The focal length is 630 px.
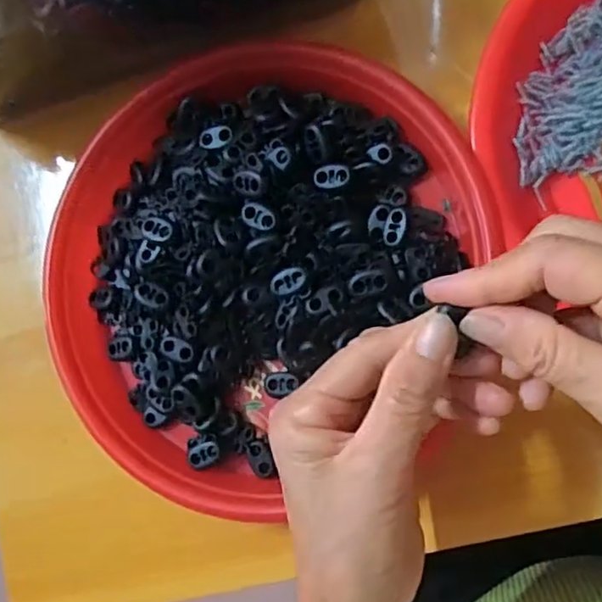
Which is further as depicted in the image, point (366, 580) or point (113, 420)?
point (113, 420)

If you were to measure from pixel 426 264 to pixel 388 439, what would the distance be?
12.0 centimetres

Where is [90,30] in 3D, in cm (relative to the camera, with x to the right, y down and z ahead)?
(-10.3, -13.3, 32.1)

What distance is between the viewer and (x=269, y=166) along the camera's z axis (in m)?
0.322

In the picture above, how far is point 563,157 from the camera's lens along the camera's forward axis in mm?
310

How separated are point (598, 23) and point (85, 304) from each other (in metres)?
0.308

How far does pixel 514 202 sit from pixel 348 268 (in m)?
0.087

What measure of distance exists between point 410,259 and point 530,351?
112 millimetres

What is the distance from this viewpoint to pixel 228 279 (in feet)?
1.081

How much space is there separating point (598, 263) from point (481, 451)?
0.490 feet

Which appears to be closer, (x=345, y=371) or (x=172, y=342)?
(x=345, y=371)

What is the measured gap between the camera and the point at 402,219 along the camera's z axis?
316 millimetres

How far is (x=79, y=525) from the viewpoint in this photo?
1.380 ft

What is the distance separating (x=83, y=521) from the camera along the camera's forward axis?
1.389 feet

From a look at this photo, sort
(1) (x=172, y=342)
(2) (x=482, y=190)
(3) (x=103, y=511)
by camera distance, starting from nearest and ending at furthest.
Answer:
(2) (x=482, y=190) < (1) (x=172, y=342) < (3) (x=103, y=511)

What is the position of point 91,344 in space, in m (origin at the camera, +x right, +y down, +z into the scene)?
(-0.119, 0.025, 0.364)

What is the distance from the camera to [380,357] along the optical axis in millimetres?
239

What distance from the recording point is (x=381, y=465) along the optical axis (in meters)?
0.221

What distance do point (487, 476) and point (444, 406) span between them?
8.3cm

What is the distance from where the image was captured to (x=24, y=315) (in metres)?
0.436

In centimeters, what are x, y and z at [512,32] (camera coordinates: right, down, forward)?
(10.0, -12.7, 30.1)

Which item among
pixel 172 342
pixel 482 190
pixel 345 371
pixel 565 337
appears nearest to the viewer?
pixel 565 337

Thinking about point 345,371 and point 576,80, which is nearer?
point 345,371
